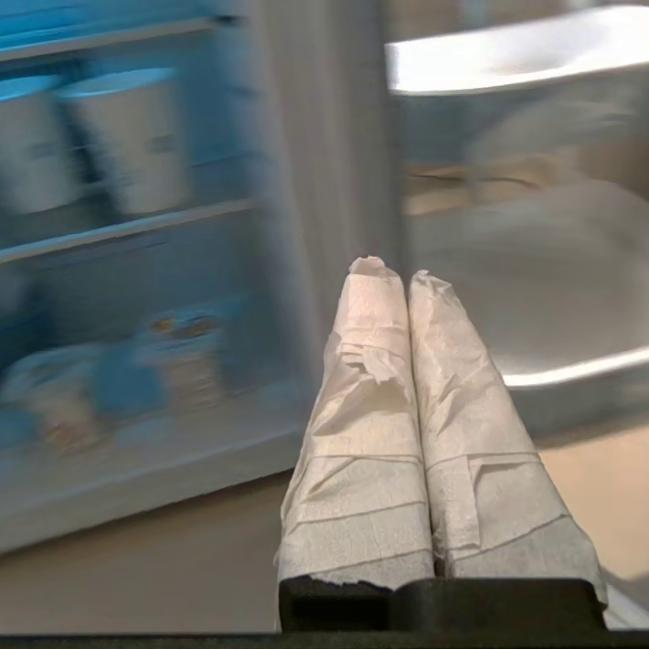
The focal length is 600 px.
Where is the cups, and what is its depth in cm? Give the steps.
Position in the image: (131, 137)
Endpoints: (115, 73), (137, 215)
Apparent size = sqrt((137 - 115)**2 + (215 - 73)**2) = 144 px
Actual size ~ 9.8 cm
Distance = focal length * actual size / apparent size = 600 * 9.8 / 144 = 40.8 cm
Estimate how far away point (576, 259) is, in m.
0.732
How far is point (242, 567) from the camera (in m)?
0.412
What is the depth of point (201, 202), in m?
0.446
